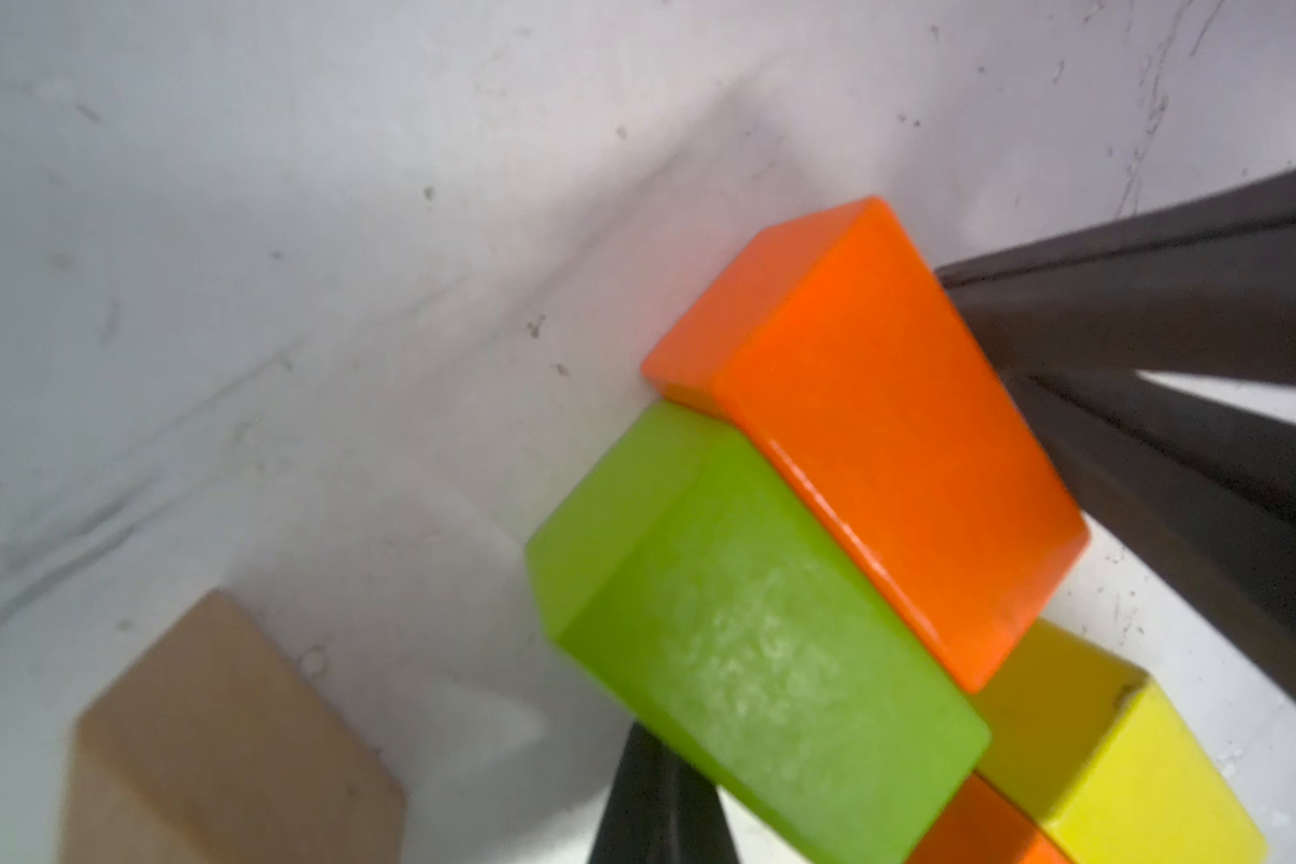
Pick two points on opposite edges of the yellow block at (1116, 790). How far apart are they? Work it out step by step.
Actual size ≈ 3.0 cm
Opposite edges: (1058, 848), (1184, 723)
Size in the image = √((1184 - 1058)² + (848 - 723)²) = 177 px
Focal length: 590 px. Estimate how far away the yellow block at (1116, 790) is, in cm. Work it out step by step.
Distance = focal length × actual size / size in the image = 590 × 3.0 / 177 = 10.0 cm
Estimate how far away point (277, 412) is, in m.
0.08
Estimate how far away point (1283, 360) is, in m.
0.06
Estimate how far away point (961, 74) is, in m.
0.10
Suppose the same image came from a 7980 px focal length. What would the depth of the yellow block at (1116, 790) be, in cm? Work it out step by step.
Distance = focal length × actual size / size in the image = 7980 × 3.0 / 177 = 135.3 cm
